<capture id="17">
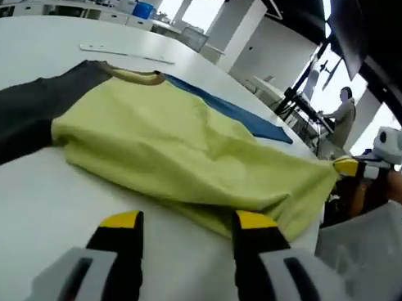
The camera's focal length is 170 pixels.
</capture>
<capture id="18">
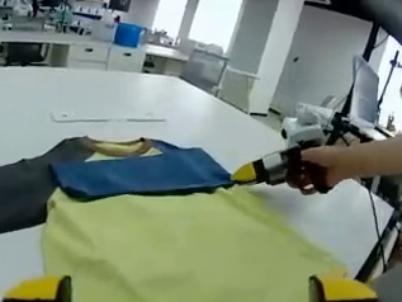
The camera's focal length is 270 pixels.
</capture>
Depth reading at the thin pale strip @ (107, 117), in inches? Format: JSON {"estimate_in": 24.3}
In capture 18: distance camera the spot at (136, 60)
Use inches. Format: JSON {"estimate_in": 101.8}
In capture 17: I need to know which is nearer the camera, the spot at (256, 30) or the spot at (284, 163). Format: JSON {"estimate": "spot at (284, 163)"}
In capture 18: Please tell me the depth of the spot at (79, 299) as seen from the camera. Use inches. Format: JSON {"estimate_in": 7.7}
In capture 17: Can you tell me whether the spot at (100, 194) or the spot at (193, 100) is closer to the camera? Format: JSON {"estimate": "spot at (100, 194)"}
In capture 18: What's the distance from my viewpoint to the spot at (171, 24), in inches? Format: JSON {"estimate_in": 235.7}
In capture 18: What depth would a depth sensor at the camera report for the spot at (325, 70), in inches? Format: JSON {"estimate_in": 181.5}
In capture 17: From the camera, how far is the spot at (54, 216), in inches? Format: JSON {"estimate_in": 3.2}
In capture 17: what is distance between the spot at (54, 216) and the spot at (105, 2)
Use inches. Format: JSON {"estimate_in": 272.3}
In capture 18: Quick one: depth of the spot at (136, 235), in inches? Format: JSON {"estimate_in": 11.6}
